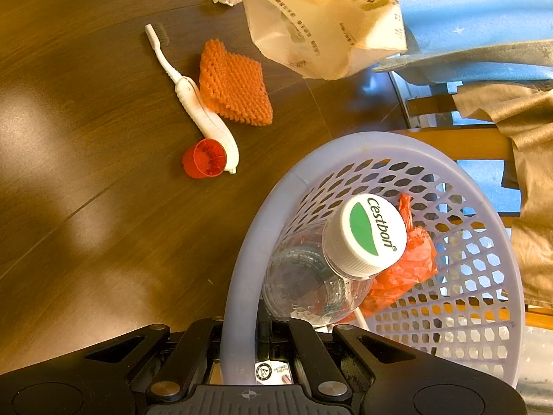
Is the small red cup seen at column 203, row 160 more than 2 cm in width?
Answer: yep
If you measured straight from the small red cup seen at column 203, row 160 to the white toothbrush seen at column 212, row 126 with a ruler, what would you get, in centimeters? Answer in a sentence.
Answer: The small red cup seen at column 203, row 160 and the white toothbrush seen at column 212, row 126 are 3.8 cm apart.
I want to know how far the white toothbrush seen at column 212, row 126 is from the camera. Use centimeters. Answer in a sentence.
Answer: The white toothbrush seen at column 212, row 126 appears at a camera distance of 27.9 cm.
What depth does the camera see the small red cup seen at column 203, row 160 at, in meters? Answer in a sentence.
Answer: Along the camera's viewing axis, the small red cup seen at column 203, row 160 is 0.284 m out.
